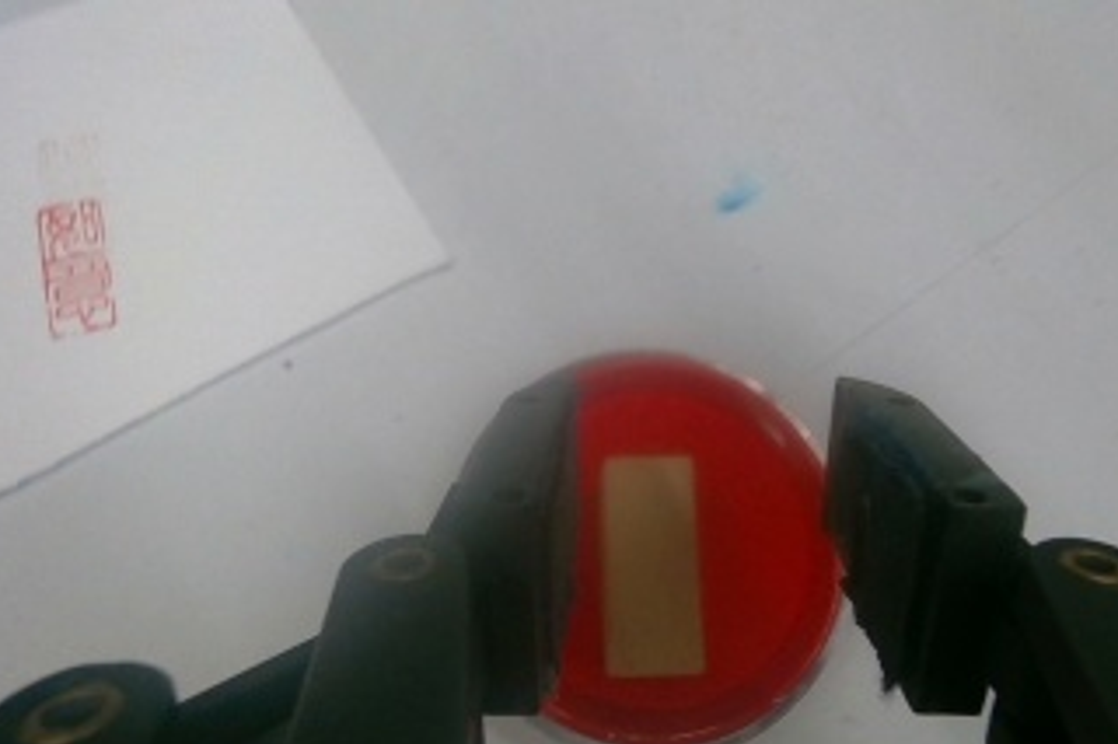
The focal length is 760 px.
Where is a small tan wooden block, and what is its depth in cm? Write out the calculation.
Pixel: (648, 497)
Edge pixels: (646, 457), (656, 677)
Size in pixels = √((656 - 646)² + (677 - 457)²) = 220 px
Actual size ≈ 3.5 cm
Distance = focal length · actual size / size in pixels = 760 · 3.5 / 220 = 12.1 cm
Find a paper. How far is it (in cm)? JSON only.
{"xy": [158, 207], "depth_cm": 17.0}
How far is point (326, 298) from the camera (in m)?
0.17
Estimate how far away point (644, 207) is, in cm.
18.4
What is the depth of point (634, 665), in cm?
11.9
